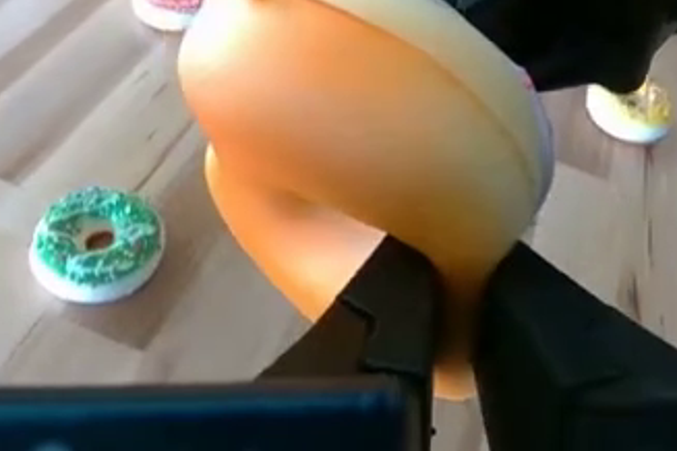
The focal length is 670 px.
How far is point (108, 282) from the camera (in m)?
0.261
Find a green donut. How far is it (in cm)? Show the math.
Location: (92, 274)
Edges: (32, 244), (162, 244)
Apparent size = 162 - 32 = 130 px
True size ~ 4.9 cm
Depth = focal length * true size / apparent size = 670 * 4.9 / 130 = 25.3 cm
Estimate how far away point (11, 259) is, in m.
0.275
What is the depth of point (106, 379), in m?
0.251
